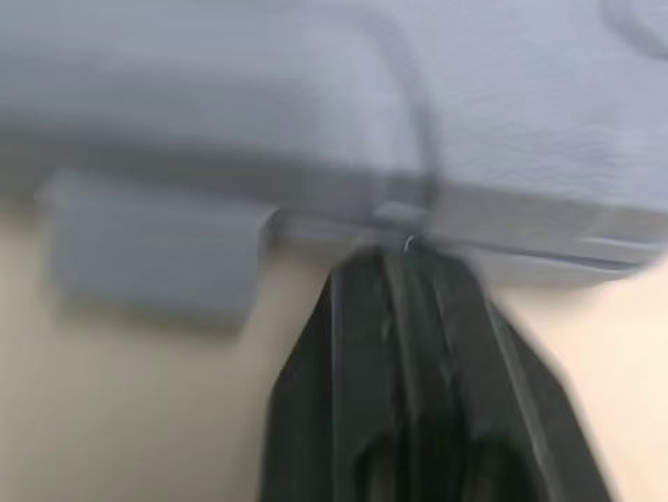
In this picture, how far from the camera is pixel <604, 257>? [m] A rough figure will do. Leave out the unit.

0.09

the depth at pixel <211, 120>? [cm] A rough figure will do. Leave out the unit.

8

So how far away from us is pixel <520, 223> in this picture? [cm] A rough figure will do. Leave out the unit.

8

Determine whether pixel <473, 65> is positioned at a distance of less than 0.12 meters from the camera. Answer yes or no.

Yes.

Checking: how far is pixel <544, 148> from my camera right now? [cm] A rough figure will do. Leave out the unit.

8

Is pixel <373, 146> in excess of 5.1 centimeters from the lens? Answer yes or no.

Yes.

